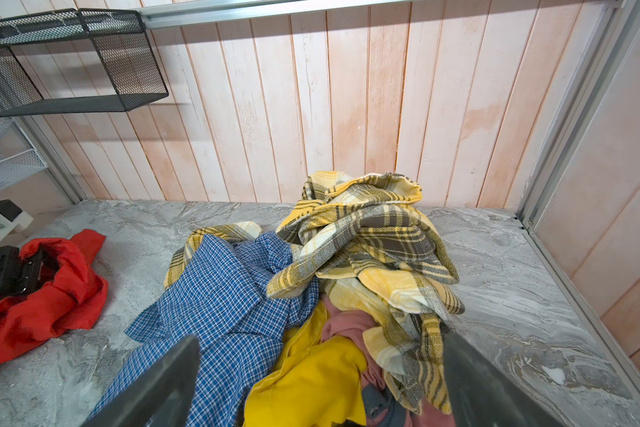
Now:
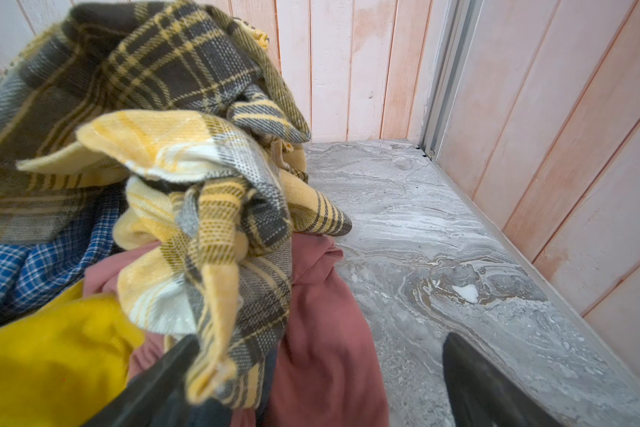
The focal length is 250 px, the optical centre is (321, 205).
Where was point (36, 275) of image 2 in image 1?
[296, 314]
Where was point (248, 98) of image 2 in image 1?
[430, 262]
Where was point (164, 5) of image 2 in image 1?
[396, 218]
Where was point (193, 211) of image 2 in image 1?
[411, 325]
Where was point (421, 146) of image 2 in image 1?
[519, 215]
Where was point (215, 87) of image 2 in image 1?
[414, 254]
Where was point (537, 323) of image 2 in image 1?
[617, 415]
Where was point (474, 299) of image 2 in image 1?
[560, 381]
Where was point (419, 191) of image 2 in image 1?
[516, 271]
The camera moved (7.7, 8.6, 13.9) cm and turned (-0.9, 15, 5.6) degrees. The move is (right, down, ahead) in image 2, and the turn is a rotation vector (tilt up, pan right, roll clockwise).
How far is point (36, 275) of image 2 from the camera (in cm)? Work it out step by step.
In image 1: (296, 314)
Lens distortion: small, but non-square pixels can throw off triangulation
Estimated depth ≈ 15.1 cm
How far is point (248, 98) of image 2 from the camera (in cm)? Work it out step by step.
In image 1: (430, 262)
Lens distortion: small, but non-square pixels can throw off triangulation
Estimated depth ≈ 11.7 cm
